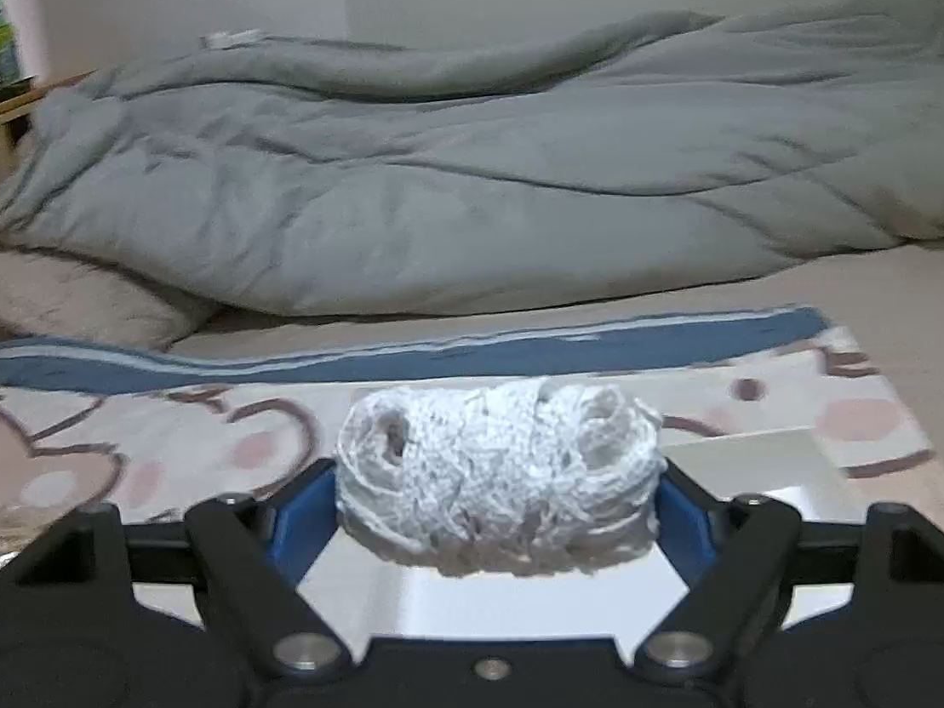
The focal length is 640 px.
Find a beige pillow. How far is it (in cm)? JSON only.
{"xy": [27, 292], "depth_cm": 59.9}
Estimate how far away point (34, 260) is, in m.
0.614
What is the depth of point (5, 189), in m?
0.575
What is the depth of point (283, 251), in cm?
68.2
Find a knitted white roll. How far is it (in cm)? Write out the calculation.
Location: (524, 476)
Opposite edges: (338, 487), (663, 467)
Apparent span = √((663 − 338)² + (487 − 467)²) = 326 px
Physical span ≈ 6.3 cm
Depth = focal length × physical span / apparent span = 640 × 6.3 / 326 = 12.4 cm
